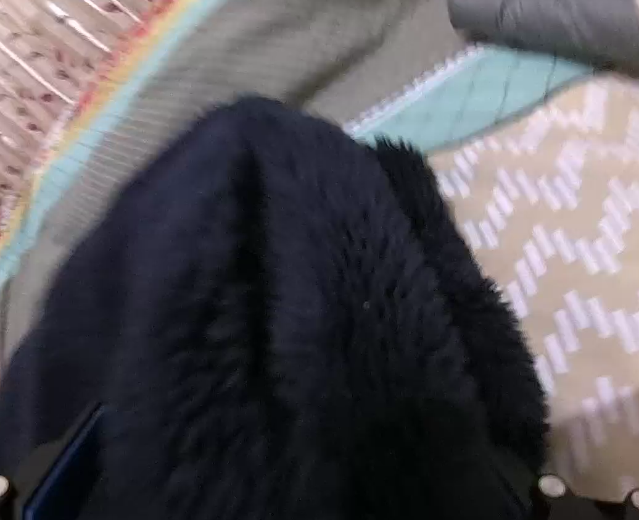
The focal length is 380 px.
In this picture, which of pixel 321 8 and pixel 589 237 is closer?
pixel 589 237

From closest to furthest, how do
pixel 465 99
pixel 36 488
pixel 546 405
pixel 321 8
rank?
pixel 36 488
pixel 546 405
pixel 465 99
pixel 321 8

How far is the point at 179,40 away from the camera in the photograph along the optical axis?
365 millimetres

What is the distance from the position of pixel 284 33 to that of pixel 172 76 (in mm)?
138

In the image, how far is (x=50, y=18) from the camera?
702 millimetres

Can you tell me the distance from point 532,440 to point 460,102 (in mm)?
196

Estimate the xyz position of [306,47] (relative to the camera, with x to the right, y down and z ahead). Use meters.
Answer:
(-0.007, -0.202, 0.323)

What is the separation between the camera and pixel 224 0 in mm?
329

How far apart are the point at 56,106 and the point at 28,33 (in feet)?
0.883

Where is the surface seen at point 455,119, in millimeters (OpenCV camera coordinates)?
(83, -85, 210)

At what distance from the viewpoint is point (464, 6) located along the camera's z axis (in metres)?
0.211

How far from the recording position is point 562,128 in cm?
15.3

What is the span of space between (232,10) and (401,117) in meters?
0.227

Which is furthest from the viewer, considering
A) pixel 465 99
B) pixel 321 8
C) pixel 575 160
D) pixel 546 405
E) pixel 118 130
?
pixel 118 130

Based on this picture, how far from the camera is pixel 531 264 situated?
5.33 inches

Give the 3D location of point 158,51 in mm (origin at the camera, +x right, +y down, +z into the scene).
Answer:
(-188, -267, 394)

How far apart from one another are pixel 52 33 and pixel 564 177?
119.1 centimetres

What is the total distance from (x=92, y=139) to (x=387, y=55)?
41.1cm

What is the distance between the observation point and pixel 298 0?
0.309 m

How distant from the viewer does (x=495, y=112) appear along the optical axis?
0.190 metres

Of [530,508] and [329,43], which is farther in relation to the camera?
[329,43]

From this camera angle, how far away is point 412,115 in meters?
0.241

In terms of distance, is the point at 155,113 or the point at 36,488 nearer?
the point at 36,488
